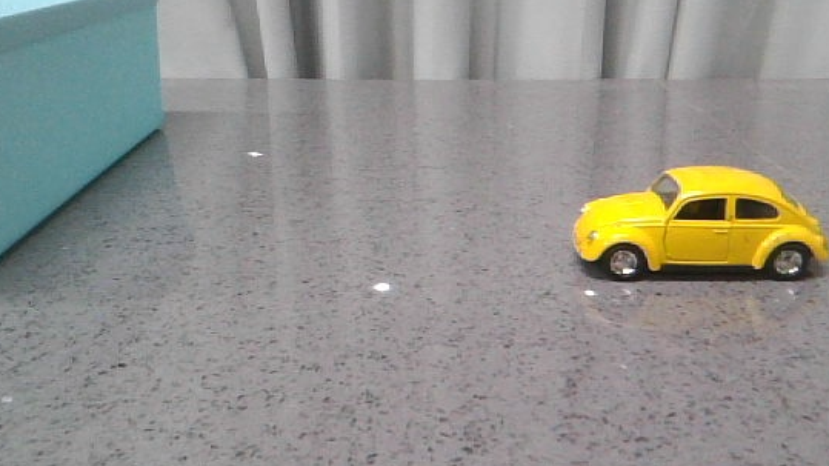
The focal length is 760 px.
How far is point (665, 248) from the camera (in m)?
0.315
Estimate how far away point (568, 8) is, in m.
0.725
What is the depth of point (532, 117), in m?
0.780
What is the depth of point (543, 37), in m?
0.746
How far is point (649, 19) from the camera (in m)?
0.732
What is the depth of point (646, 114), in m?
0.762
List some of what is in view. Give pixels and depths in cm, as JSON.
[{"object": "yellow toy beetle car", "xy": [712, 216], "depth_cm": 31.3}]
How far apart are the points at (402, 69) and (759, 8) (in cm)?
38.2
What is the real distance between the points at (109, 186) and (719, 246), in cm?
34.5
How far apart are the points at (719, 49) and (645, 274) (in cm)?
53.2
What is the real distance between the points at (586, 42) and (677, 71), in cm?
9.8
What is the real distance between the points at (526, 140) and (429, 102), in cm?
11.2
